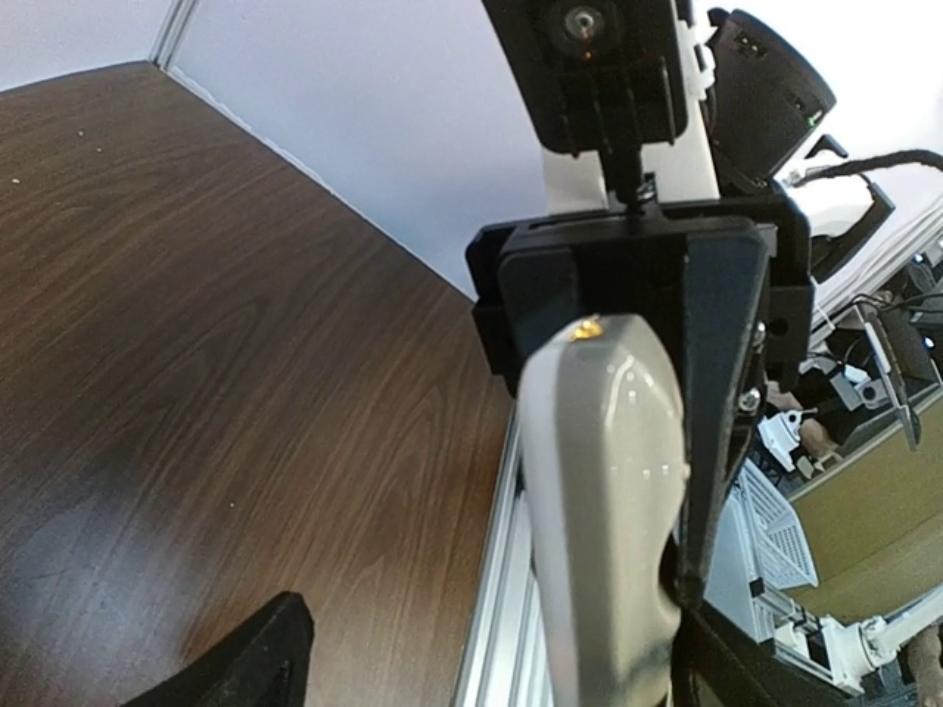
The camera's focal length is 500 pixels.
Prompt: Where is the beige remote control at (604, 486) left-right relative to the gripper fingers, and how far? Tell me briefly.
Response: 0.015 m to the right.

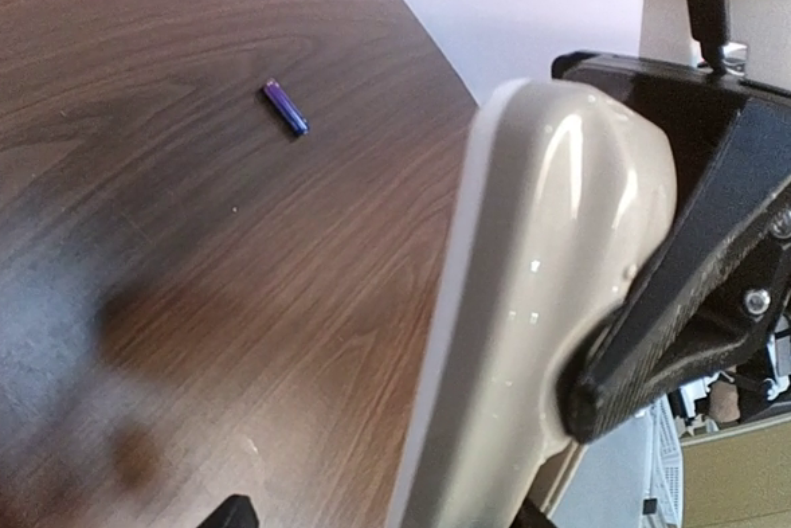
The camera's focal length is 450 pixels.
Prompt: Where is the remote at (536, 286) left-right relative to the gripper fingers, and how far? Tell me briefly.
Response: 0.020 m to the right.

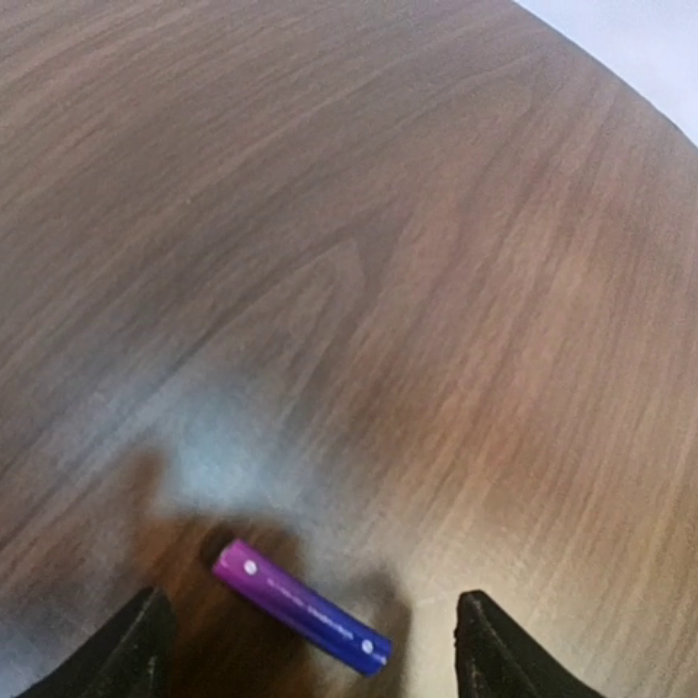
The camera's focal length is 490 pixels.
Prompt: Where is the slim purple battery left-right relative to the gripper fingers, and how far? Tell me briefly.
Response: 0.002 m to the left.

